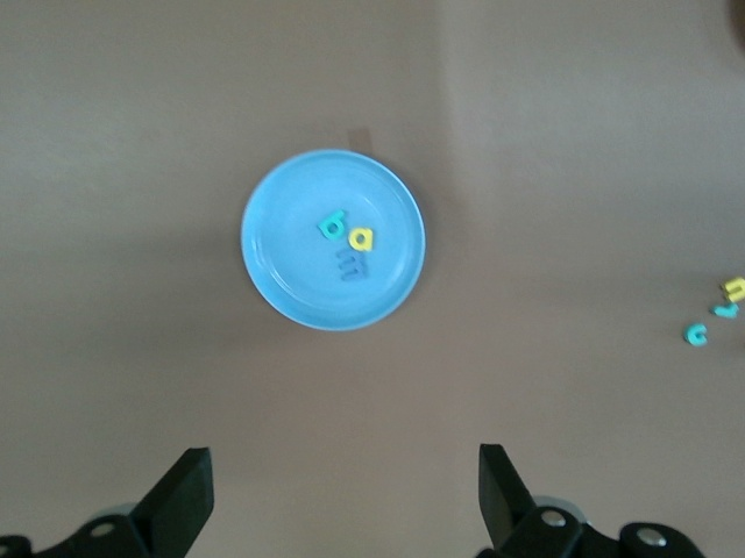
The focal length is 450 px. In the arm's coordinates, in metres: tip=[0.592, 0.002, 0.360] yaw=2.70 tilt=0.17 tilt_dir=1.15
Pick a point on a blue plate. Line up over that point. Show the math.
Blue plate: pixel (278, 266)
Going straight down, the gripper lands at: (365, 257)
Offset right in the picture ≈ -0.097 m
Offset up in the picture ≈ -0.007 m
Picture right, in the arm's axes = (cos(yaw), sin(yaw)) = (cos(2.70), sin(2.70)) = (-0.904, 0.427)
Picture up, in the arm's axes = (-sin(yaw), cos(yaw)) = (-0.427, -0.904)
Move = offset right × picture right + offset up × picture up = -0.097 × (-0.904, 0.427) + (-0.007) × (-0.427, -0.904) = (0.091, -0.035) m
Goal = tip + move = (0.592, 0.002) + (0.091, -0.035) = (0.683, -0.033) m
Length of the move = √(0.091² + (-0.035)²) = 0.097 m
Lined up to begin with (within 0.02 m)? 0.097 ≥ 0.02, so no
